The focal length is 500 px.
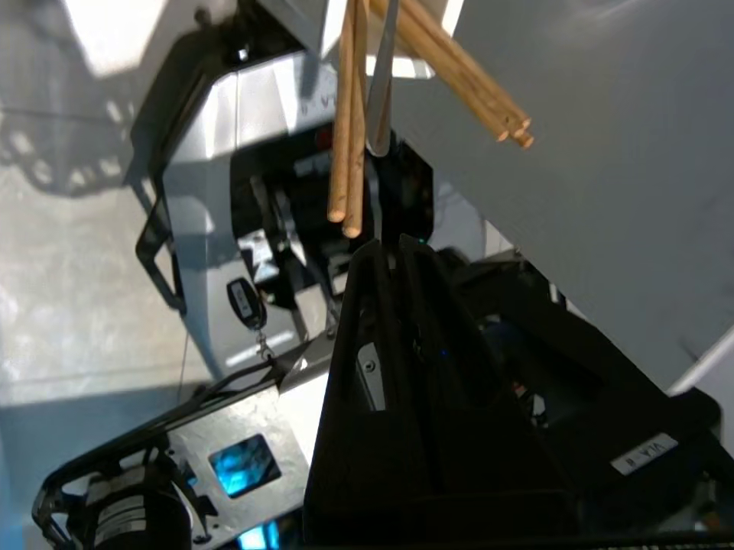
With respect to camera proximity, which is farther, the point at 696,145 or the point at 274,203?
the point at 274,203

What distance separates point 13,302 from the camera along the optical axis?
87.8 centimetres

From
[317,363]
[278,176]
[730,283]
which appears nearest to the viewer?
[730,283]

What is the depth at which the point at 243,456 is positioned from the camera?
1.479 ft

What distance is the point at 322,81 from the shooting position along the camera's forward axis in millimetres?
609

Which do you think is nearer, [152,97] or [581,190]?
[581,190]

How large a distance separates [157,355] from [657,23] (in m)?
1.113

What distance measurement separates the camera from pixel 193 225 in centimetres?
66.0

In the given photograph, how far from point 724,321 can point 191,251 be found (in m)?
0.620

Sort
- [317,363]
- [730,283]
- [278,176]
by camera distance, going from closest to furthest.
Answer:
[730,283]
[317,363]
[278,176]

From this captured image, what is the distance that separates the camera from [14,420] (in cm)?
104.5

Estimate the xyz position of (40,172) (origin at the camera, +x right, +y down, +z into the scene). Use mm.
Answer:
(-521, -164, 773)

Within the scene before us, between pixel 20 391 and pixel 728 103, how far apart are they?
1223 millimetres

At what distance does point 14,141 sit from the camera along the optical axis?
2.401 ft

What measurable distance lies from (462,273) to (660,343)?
0.308m

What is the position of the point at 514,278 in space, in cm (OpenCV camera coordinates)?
(14.2, 0.4, 48.7)

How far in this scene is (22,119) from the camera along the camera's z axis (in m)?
0.719

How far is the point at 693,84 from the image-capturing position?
0.218 meters

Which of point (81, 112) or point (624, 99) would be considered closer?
point (624, 99)

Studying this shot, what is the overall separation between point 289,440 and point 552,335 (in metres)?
0.250

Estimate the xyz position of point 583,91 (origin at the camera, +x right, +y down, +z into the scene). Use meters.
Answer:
(0.110, -0.094, 0.257)

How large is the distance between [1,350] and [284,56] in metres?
0.804

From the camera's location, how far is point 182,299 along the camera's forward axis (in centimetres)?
74.7
